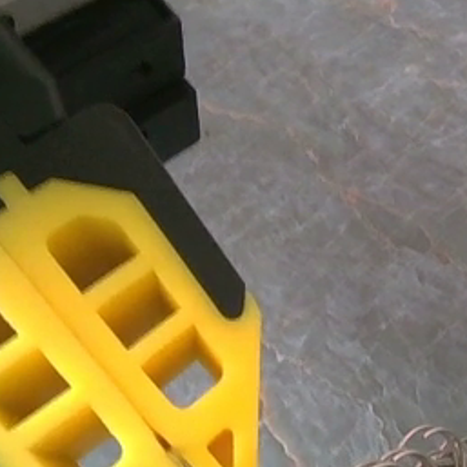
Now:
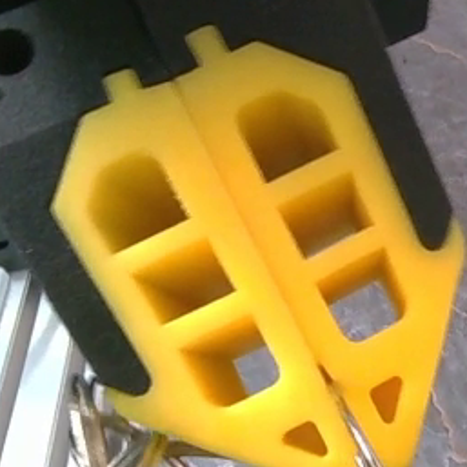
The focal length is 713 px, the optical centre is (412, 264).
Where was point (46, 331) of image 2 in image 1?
out of view
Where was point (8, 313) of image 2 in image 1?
out of view
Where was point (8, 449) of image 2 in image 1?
out of view
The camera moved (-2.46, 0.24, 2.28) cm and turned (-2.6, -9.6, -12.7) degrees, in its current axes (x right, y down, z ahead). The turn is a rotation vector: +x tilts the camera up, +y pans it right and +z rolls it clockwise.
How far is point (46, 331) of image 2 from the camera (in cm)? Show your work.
In image 1: out of view, so can't triangulate
Depth by eye ≈ 32.5 cm
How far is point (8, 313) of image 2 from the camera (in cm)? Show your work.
In image 1: out of view, so can't triangulate
Depth by eye ≈ 33.3 cm
